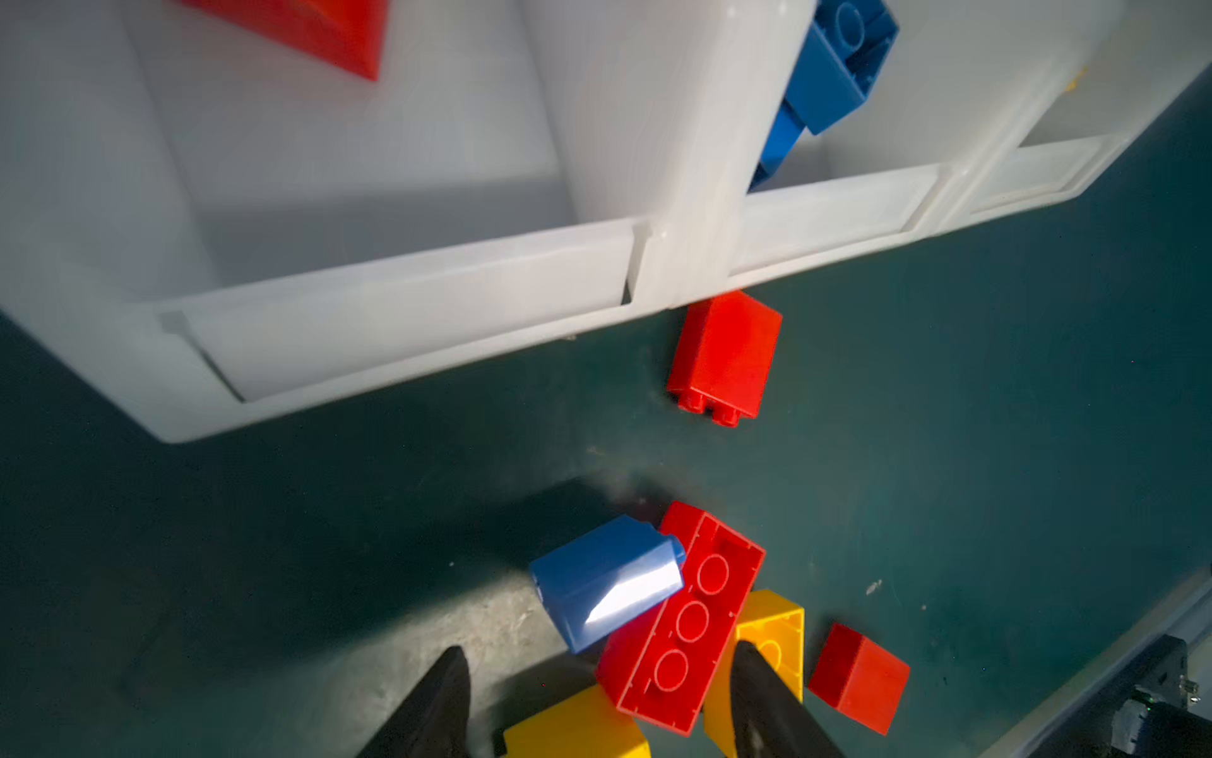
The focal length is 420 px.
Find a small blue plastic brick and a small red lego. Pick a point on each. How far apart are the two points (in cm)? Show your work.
Small blue plastic brick: at (612, 575), depth ≈ 12.1 cm
Small red lego: at (730, 333), depth ≈ 15.0 cm
Gap in the image plane ≈ 8.1 cm
Depth gap = 15.0 − 12.1 = 2.9 cm
Distance = √(gap in the image plane² + depth gap²) = √(8.1² + 2.9²) = 8.6 cm
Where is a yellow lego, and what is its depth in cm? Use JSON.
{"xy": [772, 617], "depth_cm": 15.3}
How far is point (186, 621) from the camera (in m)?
0.108
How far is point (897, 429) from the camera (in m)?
0.208
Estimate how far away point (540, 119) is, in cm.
13.3
